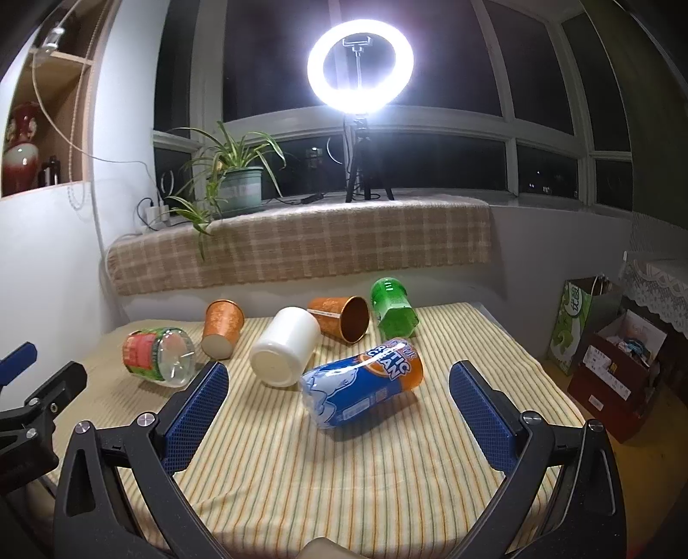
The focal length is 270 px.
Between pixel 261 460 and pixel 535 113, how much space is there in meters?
1.859

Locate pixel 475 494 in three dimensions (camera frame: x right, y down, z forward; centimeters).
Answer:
(11.5, 17.5, 14.8)

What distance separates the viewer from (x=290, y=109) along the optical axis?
1.016 meters

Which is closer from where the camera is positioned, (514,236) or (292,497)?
(292,497)

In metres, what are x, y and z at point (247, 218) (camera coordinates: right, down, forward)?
(-0.178, -0.132, 0.480)

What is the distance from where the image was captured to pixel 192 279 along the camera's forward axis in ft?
1.679

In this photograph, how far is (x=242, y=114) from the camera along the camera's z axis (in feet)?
3.386

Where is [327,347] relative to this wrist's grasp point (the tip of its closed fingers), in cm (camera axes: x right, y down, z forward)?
(-1.8, 5.6, 26.4)

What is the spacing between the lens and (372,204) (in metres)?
0.473

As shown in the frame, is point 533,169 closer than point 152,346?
No

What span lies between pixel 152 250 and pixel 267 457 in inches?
20.15

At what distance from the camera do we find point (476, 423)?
7.7cm

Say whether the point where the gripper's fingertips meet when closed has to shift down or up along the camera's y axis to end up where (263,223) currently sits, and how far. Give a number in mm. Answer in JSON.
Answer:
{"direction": "up", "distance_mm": 154}

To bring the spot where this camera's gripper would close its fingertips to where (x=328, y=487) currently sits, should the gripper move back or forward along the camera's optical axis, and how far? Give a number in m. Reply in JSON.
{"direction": "forward", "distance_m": 0.051}

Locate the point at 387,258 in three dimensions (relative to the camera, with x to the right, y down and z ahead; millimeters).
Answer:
(92, -54, 502)

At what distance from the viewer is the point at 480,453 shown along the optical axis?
18.7cm

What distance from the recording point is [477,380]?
0.282 ft

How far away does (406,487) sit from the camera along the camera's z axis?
17.2 cm

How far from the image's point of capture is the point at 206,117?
38.55 inches

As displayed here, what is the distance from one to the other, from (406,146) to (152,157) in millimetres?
1095

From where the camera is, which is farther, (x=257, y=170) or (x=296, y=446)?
(x=257, y=170)

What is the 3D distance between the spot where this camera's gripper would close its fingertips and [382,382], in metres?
0.139

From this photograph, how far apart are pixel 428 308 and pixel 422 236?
0.138 meters

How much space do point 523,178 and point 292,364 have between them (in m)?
1.527

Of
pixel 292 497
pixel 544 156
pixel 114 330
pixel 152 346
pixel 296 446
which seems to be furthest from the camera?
pixel 544 156

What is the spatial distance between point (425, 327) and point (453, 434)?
22.2 centimetres

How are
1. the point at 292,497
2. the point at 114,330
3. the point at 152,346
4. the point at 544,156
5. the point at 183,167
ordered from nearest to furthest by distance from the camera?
the point at 292,497 → the point at 152,346 → the point at 114,330 → the point at 183,167 → the point at 544,156
